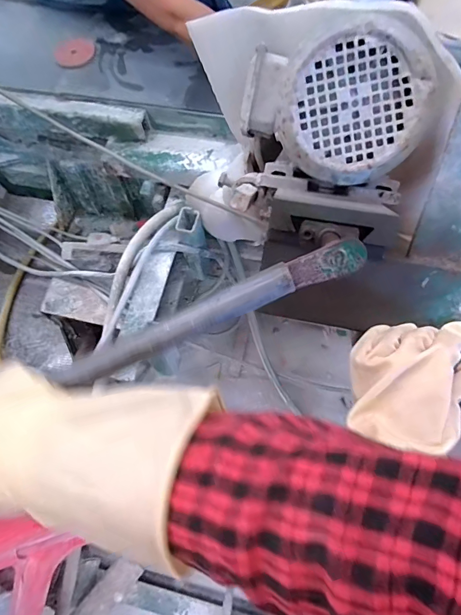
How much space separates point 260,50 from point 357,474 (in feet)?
1.486

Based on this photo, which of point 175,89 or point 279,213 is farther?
point 175,89

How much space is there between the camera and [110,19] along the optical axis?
2.838ft

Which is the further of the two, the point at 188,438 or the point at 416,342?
the point at 416,342

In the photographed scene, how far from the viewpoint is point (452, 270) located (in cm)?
37.8

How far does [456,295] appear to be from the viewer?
0.384 meters

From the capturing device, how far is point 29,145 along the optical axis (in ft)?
3.048

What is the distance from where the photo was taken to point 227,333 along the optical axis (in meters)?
1.299

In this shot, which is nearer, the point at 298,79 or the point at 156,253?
the point at 298,79

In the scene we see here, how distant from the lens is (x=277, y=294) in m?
0.295

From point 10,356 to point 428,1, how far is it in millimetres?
1480

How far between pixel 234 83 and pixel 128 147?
369mm

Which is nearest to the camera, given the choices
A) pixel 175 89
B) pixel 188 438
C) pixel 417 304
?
pixel 188 438

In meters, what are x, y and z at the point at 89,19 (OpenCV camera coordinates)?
(-0.319, -0.649, 0.866)

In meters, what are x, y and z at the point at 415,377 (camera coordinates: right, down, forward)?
(0.169, 0.064, 0.352)

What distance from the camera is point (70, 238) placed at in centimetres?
104.0

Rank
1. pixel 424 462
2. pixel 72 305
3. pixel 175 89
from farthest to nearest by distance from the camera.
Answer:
pixel 72 305, pixel 175 89, pixel 424 462

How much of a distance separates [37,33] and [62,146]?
24.4cm

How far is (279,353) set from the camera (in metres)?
1.262

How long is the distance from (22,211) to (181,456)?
1660 millimetres

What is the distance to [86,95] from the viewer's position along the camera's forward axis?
2.598 ft

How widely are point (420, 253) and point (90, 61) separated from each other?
31.85 inches

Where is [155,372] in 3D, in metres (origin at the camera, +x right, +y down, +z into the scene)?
(-0.163, 0.141, 0.834)
